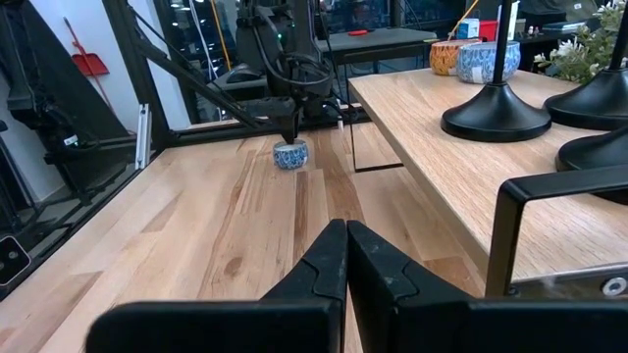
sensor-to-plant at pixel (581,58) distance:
11 inches
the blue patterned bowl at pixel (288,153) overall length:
2 inches
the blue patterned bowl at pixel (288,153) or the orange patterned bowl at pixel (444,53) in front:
the orange patterned bowl
